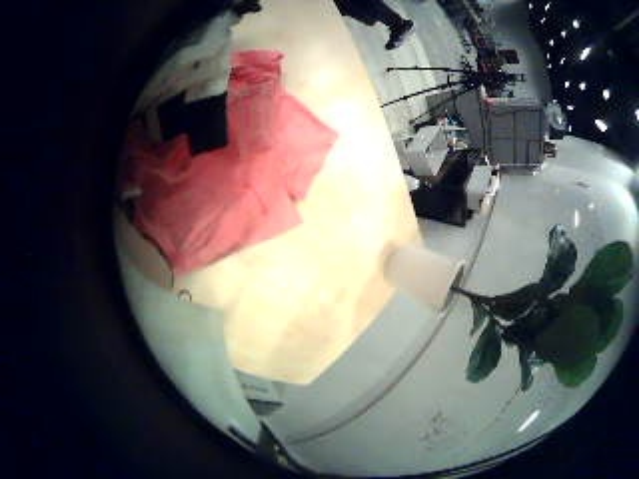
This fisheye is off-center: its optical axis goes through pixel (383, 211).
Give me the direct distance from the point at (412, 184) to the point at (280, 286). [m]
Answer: approximately 1.047 metres
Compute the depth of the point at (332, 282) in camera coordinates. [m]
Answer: approximately 0.339 metres
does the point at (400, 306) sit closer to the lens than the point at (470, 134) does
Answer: yep
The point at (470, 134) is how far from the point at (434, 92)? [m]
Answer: approximately 0.754 metres
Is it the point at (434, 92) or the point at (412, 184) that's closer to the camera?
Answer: the point at (412, 184)
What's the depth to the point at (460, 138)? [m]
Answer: approximately 1.541 metres
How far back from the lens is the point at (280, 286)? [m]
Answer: approximately 0.248 metres
